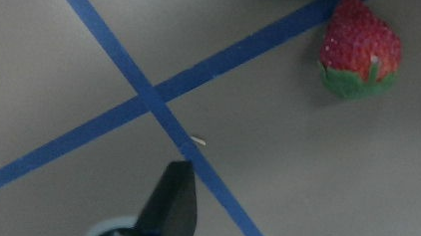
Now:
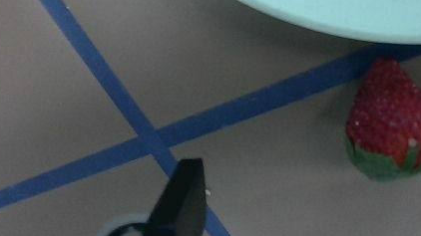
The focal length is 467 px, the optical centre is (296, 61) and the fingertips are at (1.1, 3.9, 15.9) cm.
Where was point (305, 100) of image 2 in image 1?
[285, 44]
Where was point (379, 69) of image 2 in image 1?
[344, 4]
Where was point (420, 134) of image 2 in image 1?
[380, 52]
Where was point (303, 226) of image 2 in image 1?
[290, 164]
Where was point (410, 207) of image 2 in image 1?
[380, 129]
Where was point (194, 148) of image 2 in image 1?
[188, 100]
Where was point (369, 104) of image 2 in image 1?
[337, 31]
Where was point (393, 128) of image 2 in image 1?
[357, 47]
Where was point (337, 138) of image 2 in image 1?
[315, 76]
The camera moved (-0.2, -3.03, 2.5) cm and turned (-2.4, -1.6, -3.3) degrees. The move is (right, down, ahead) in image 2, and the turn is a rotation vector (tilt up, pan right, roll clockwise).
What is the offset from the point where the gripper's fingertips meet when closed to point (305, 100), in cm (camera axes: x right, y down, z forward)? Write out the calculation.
Match in image 1: (285, 44)
Lens distortion: small
Corrected for the turn = (285, 44) rotated by (2.4, 1.6, 3.3) degrees = (300, 24)
Disparity in y = 24 − 100 = -76 px
Pixels from centre = 24 − 61 = -37 px
Depth = (focal length × move down − pixels from centre × move ahead) / disparity = (467 × (-3.03) − (-37) × 2.5) / (-76) = (-1415.01 − (-92.5)) / (-76) = -1322.51 / (-76) = 17.4 cm
Right of the camera = (x − centre x) × depth / focal length = (305 − 296) × 17.4 / 467 = 0.3 cm
Down from the camera = (y − centre y) × depth / focal length = (100 − 61) × 17.4 / 467 = 1.5 cm
Offset = (right, down, depth) − fingertips = (0.3, 1.5, 17.4) − (1.1, 3.9, 15.9) = (-0.8, -2.4, 1.5) cm
Between the fingers? no
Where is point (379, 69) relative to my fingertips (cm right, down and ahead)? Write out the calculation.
Match in image 1: (344, 4)
Lens distortion: small
Corrected for the turn = (344, 4) rotated by (2.4, 1.6, 3.3) degrees = (361, -13)
Disparity in y = -13 − 69 = -82 px
Pixels from centre = -13 − 61 = -74 px
Depth = (focal length × move down − pixels from centre × move ahead) / disparity = (467 × (-3.03) − (-74) × 2.5) / (-82) = (-1415.01 − (-185)) / (-82) = -1230.01 / (-82) = 15.0 cm
Right of the camera = (x − centre x) × depth / focal length = (379 − 296) × 15.0 / 467 = 2.7 cm
Down from the camera = (y − centre y) × depth / focal length = (69 − 61) × 15.0 / 467 = 0.3 cm
Offset = (right, down, depth) − fingertips = (2.7, 0.3, 15.0) − (1.1, 3.9, 15.9) = (1.6, -3.6, -0.9) cm
Between the fingers? no
